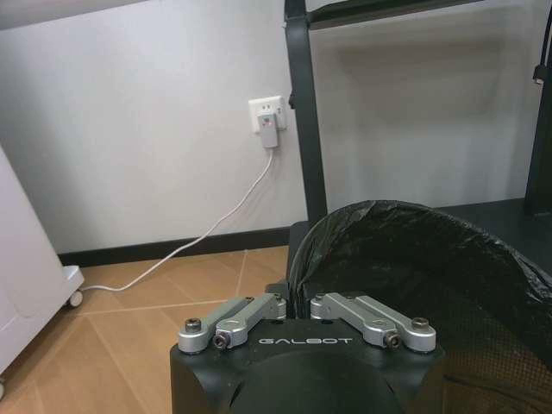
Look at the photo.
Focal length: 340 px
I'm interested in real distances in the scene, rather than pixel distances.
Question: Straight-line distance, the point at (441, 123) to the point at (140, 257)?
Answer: 96.2 centimeters.

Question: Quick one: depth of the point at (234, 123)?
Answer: 88.8 centimeters.

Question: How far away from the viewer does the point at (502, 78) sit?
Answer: 80.8 centimeters.

